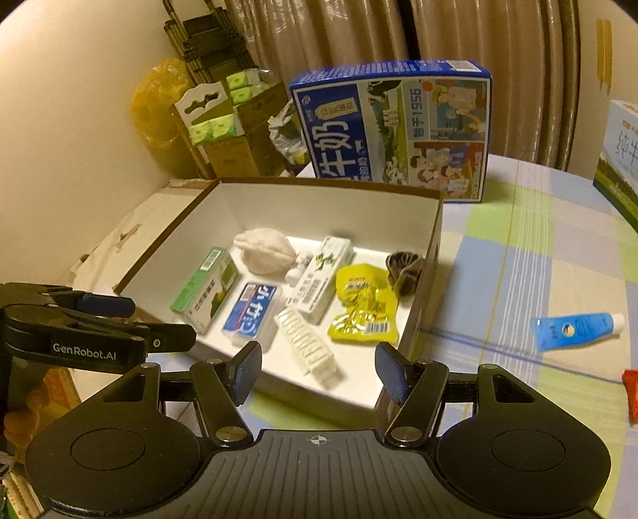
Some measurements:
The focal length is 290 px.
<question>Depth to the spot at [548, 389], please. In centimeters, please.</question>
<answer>Roughly 23.6 cm.</answer>
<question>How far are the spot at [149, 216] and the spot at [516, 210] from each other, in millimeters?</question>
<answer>Roughly 1527 mm.</answer>
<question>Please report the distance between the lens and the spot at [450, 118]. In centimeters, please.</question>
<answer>Roughly 34.6 cm.</answer>
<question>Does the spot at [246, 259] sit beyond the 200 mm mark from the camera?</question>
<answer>Yes.</answer>
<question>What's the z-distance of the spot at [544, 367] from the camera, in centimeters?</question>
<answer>Roughly 25.3 cm.</answer>
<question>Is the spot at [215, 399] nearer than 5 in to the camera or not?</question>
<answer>Yes.</answer>
